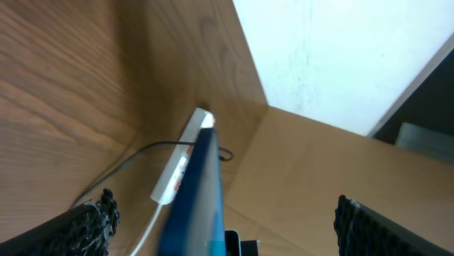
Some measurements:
* **the white adapter block fingertip range:** 15.1 in
